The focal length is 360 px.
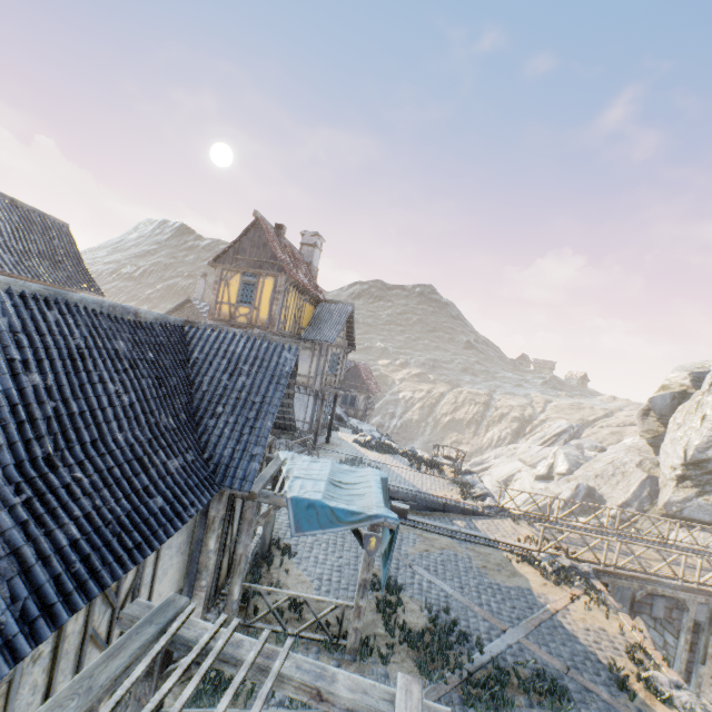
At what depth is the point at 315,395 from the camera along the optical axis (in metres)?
23.1

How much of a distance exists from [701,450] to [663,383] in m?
10.9

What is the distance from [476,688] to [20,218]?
21.1 meters

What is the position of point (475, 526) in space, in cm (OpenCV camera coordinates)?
(553, 790, 1647)

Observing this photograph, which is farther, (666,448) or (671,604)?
(666,448)

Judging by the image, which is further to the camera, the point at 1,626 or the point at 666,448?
the point at 666,448

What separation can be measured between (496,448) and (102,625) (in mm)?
60407

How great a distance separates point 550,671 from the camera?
8281 millimetres

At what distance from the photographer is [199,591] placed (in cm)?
724

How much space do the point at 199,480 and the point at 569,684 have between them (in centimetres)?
932

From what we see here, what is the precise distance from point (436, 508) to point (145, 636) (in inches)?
648

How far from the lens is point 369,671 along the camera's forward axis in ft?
24.1

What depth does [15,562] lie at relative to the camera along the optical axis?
3.16 meters

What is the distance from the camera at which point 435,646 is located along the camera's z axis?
329 inches

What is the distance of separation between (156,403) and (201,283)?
3327cm

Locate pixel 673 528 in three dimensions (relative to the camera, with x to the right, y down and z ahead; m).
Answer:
(24.94, 13.58, 27.95)

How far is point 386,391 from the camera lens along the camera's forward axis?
251 feet

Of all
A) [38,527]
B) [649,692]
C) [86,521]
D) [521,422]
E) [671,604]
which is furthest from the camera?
[521,422]

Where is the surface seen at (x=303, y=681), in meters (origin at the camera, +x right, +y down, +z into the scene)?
(-0.53, 3.27, 3.57)

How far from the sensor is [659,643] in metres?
14.4

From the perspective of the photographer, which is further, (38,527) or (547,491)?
(547,491)

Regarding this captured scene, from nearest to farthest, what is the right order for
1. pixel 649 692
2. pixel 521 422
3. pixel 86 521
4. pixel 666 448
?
pixel 86 521 → pixel 649 692 → pixel 666 448 → pixel 521 422

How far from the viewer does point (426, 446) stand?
5962 cm
